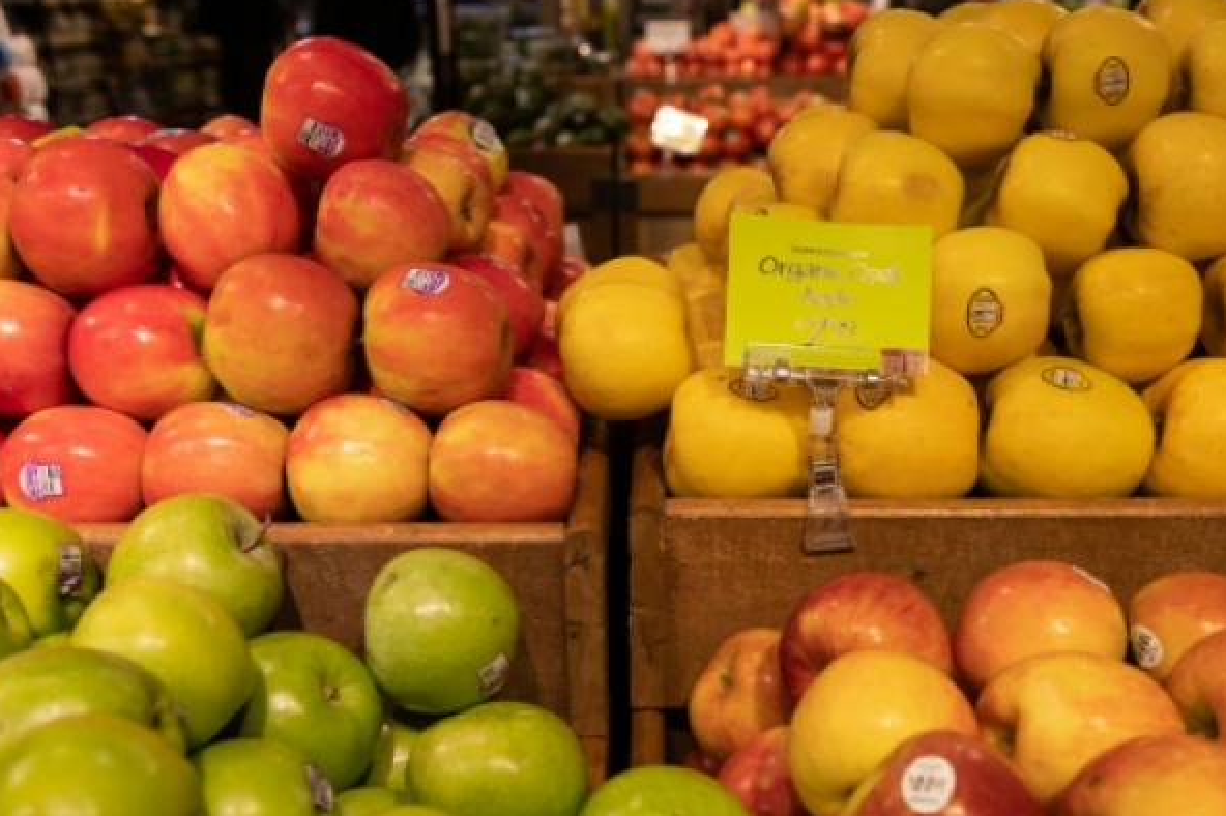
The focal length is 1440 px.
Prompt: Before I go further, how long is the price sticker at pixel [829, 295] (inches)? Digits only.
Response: 4.1

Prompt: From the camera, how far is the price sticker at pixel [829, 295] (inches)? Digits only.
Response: 29.0

